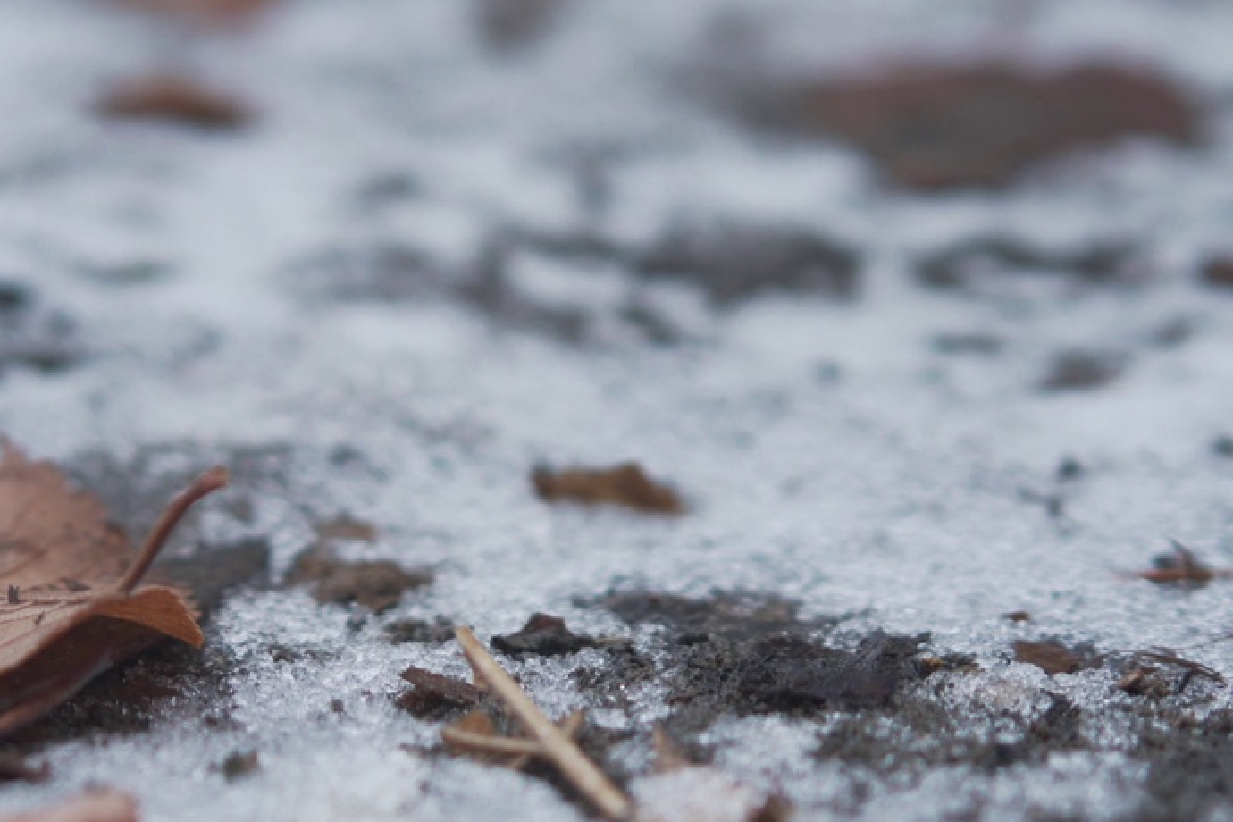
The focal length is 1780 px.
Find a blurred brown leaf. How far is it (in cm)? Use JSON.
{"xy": [994, 115], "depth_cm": 28.5}
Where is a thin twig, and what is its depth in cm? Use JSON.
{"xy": [606, 788], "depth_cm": 14.4}
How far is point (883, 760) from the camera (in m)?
0.149
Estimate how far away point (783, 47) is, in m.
0.309
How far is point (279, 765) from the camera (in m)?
0.149
